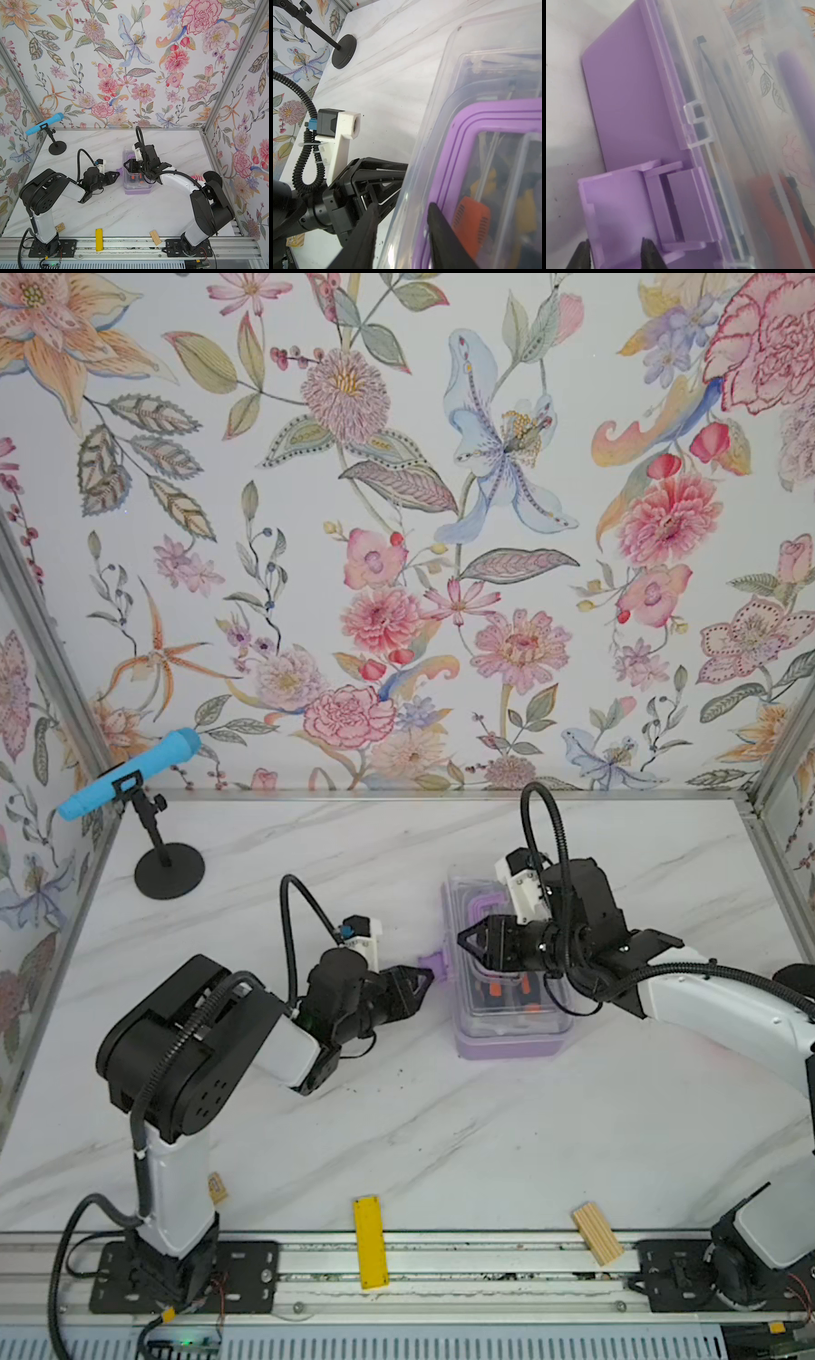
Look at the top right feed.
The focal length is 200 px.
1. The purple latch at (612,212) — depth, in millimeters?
95 millimeters
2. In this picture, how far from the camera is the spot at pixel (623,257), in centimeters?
9.5 centimeters
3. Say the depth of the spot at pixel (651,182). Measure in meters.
0.111 meters
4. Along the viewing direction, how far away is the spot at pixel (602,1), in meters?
0.213 meters
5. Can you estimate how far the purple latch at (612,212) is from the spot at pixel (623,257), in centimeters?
2.1 centimeters
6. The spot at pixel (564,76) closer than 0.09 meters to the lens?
no
